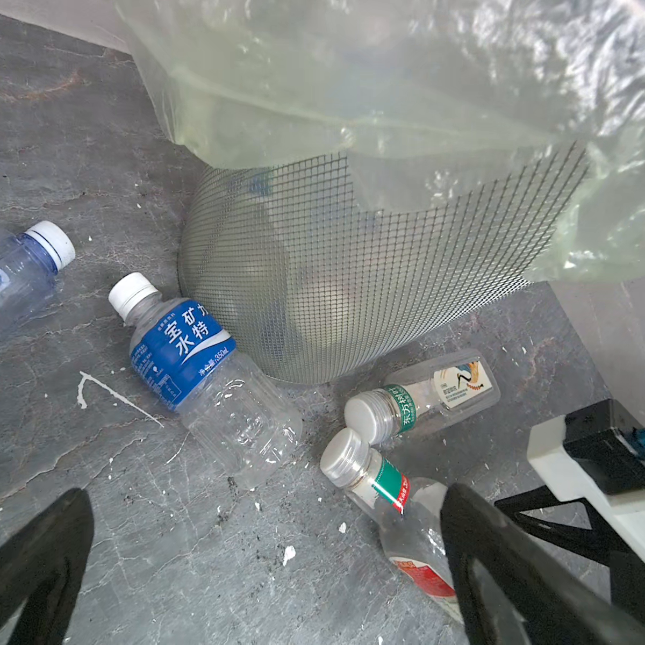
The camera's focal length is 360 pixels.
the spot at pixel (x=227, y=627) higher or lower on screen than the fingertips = lower
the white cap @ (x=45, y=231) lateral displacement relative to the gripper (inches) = 6.0 left
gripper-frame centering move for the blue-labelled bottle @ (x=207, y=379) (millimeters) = 38 left; 57 down
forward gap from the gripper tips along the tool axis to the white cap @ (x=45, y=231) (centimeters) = 18.6
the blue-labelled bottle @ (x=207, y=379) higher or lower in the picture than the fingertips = higher
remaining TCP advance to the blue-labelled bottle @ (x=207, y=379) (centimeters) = 13.0
